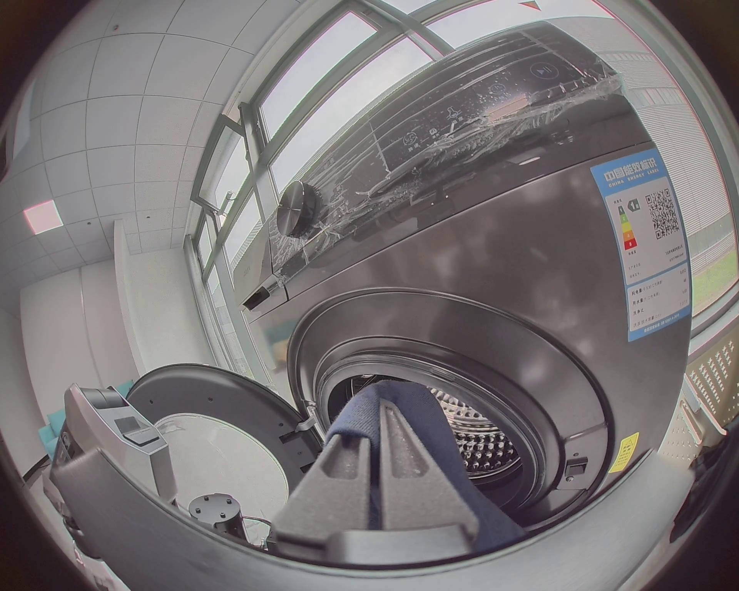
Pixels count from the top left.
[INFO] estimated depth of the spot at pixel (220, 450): 22.3 cm
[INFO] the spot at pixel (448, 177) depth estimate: 11.0 cm
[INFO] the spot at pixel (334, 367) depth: 23.8 cm
